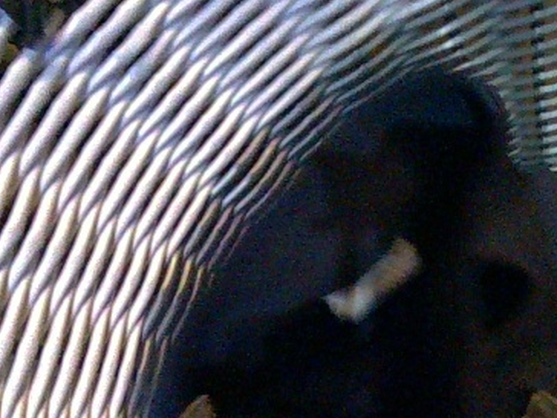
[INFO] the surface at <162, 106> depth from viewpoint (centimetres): 23.3
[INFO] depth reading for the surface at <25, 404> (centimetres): 20.5
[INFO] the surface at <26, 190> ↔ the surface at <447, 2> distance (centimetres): 17.4
